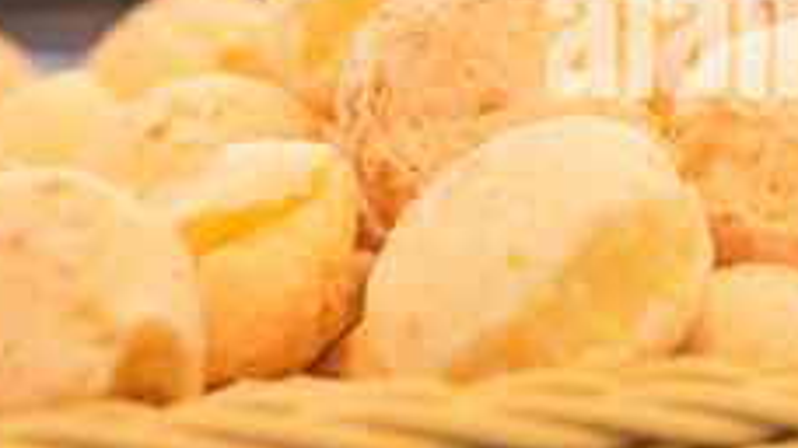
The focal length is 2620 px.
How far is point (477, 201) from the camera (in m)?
0.399
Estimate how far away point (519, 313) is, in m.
0.396
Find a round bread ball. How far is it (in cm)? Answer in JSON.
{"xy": [540, 257], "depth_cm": 39.5}
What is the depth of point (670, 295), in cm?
40.3
